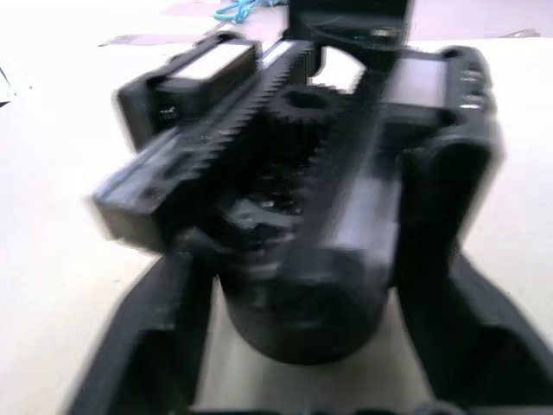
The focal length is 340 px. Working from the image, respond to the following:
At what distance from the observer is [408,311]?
0.073m

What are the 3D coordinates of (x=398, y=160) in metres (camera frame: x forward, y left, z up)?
(0.061, -0.022, 0.008)

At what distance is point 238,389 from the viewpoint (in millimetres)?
80

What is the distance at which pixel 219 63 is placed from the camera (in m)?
0.073

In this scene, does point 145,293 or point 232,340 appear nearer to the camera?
point 145,293

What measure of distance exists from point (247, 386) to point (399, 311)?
1.58 inches

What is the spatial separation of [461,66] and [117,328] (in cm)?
8.6

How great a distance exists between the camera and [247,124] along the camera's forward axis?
6.9 centimetres

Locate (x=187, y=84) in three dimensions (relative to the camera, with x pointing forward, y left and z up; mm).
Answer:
(68, 18, 24)

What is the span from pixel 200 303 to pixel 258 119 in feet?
0.132

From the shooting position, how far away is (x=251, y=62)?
7.9 centimetres

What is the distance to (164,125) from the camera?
0.070 meters

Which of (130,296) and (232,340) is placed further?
(232,340)

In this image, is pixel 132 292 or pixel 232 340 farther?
pixel 232 340

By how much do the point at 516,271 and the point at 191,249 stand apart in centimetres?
9.0

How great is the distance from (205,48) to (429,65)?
5.1cm

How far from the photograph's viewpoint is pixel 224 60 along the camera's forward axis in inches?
2.91

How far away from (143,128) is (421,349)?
0.244 feet

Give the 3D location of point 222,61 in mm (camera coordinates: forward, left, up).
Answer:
(74, 12, 31)

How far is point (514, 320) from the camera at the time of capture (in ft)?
0.197

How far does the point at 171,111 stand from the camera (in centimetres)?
6.9
